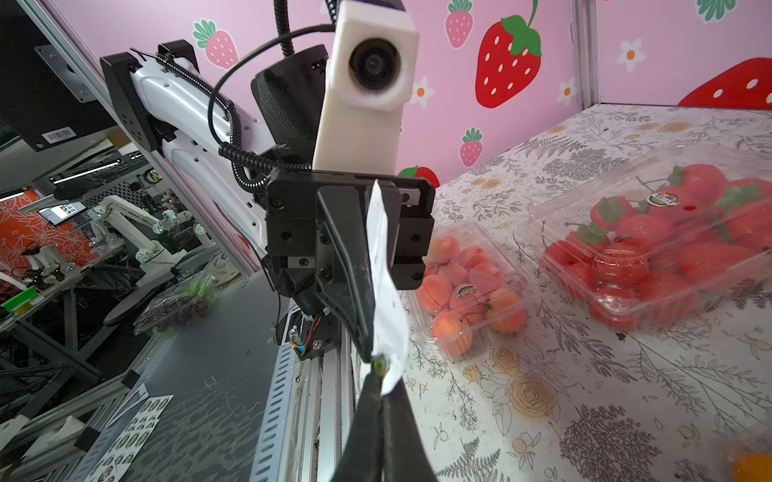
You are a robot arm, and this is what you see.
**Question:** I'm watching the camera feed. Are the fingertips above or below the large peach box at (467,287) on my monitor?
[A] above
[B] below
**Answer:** B

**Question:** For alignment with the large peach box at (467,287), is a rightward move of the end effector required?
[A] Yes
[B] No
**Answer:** A

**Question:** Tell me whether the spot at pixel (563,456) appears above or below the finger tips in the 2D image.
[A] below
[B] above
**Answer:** A

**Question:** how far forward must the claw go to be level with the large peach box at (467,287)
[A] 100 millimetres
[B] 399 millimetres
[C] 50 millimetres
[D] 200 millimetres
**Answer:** D

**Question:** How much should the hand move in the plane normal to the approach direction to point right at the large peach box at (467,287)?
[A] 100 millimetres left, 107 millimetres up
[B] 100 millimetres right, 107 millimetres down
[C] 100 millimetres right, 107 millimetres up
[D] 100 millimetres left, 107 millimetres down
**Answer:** B

